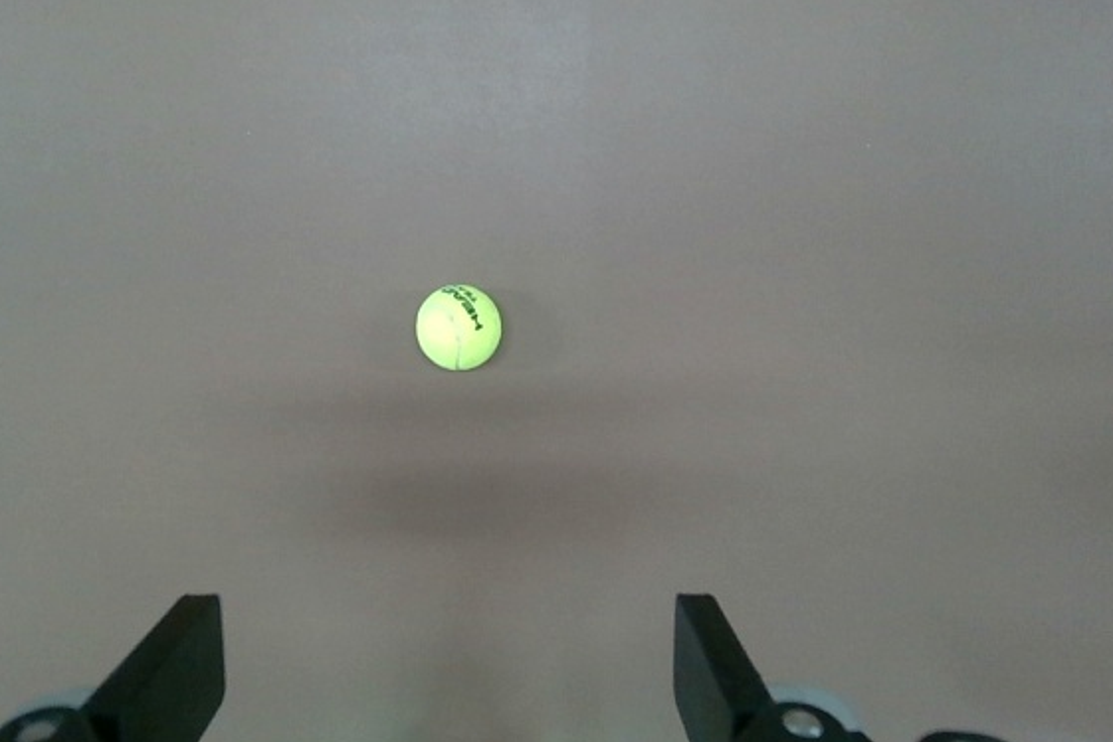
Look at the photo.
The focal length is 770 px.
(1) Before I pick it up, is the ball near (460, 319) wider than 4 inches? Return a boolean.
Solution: False
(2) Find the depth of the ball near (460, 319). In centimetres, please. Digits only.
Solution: 57.9
